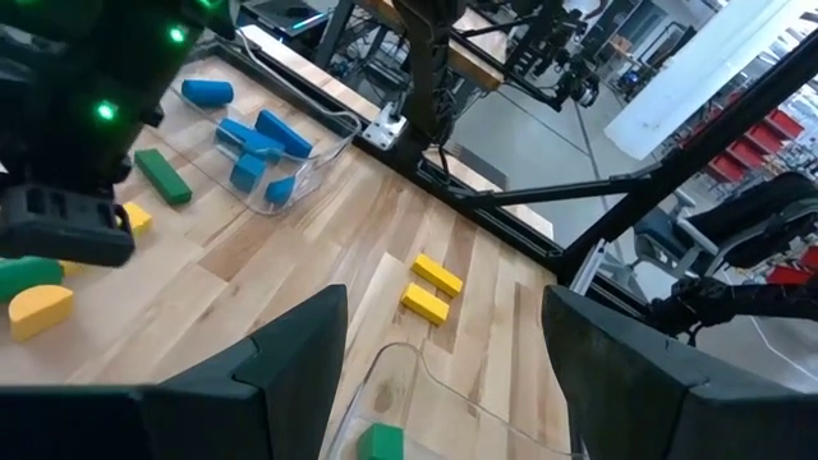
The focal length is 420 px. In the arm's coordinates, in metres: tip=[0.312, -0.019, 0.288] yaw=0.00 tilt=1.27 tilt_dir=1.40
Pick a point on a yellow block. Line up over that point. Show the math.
Yellow block: at (41, 306)
Going straight down, the gripper lands: below the picture
Error right in the picture ≈ -0.177 m
Error up in the picture ≈ 0.126 m
Picture right, in the arm's axes = (cos(yaw), sin(yaw)) = (cos(0.00), sin(0.00)) = (1.000, 0.000)
Picture up, in the arm's axes = (-sin(yaw), cos(yaw)) = (0.000, 1.000)
Move = error right × picture right + error up × picture up = -0.177 × (1.000, 0.000) + 0.126 × (0.000, 1.000) = (-0.177, 0.126) m
New position = tip + move = (0.312, -0.019) + (-0.177, 0.126) = (0.135, 0.107) m
Distance to move = √((-0.177)² + 0.126²) = 0.217 m
Lined up to begin with (within 0.02 m)? 0.217 ≥ 0.02, so no
